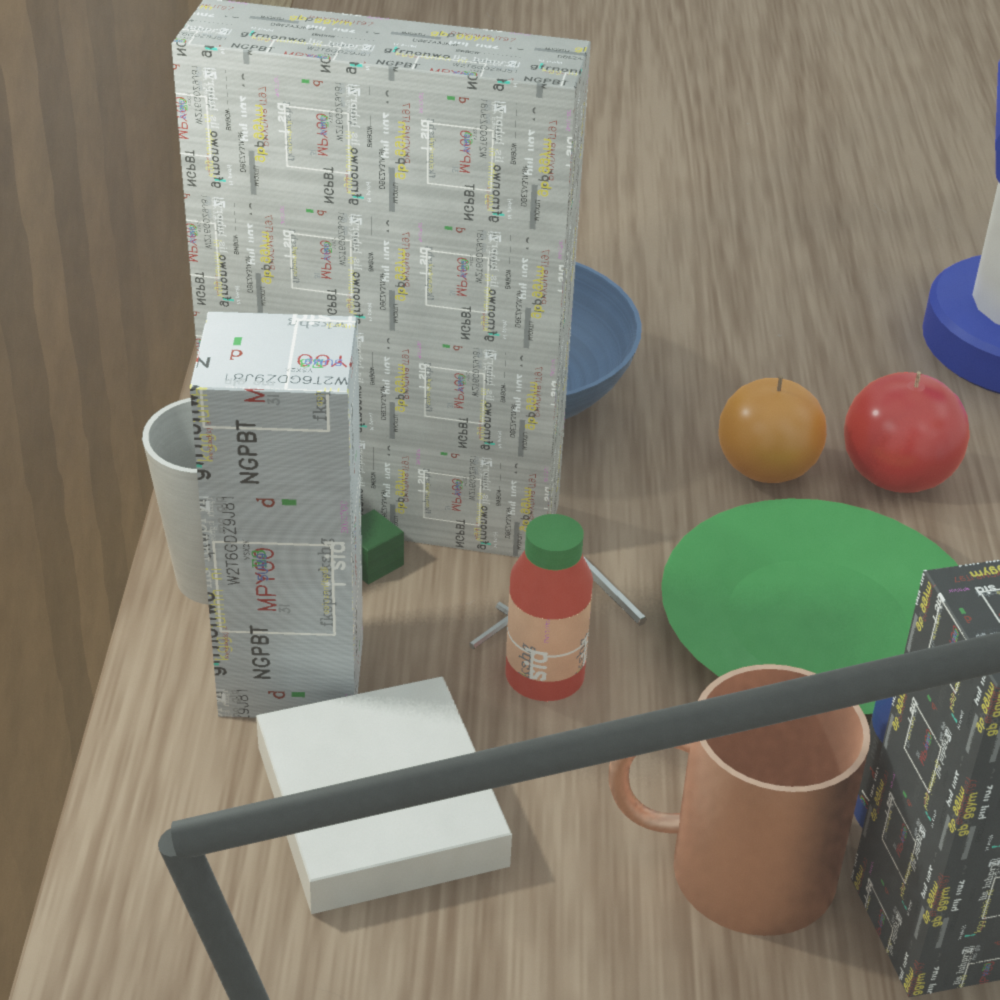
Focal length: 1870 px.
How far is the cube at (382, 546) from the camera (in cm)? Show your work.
True span ≈ 3.5 cm
Endpoints: (382, 515), (382, 576)
Apparent span = 576 − 515 = 61 px
Distance = focal length × true span ÷ apparent span = 1870 × 3.5 ÷ 61 = 107.3 cm
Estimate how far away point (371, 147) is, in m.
0.948
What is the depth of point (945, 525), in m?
1.140
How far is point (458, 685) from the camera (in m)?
1.018
